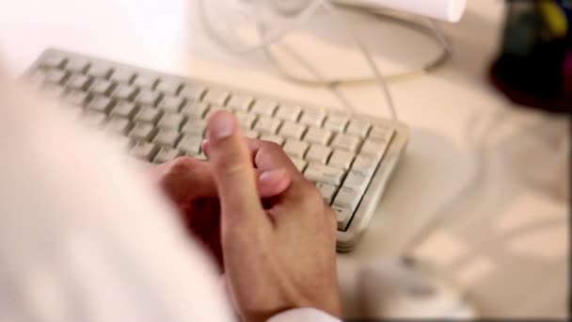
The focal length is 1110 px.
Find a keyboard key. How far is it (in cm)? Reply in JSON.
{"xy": [324, 174], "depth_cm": 70.6}
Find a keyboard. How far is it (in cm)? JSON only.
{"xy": [189, 108], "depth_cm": 76.6}
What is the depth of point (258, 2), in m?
0.921
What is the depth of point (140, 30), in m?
0.916
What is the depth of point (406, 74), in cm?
83.7
